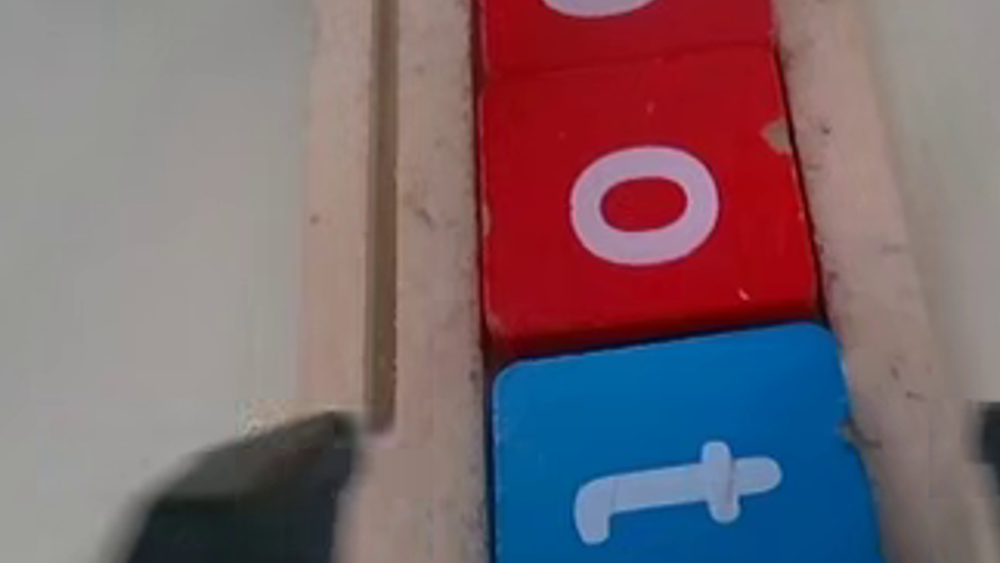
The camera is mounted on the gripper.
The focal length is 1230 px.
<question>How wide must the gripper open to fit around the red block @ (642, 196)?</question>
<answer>approximately 3.0 centimeters</answer>
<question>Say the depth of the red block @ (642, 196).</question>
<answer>approximately 11.5 centimeters</answer>
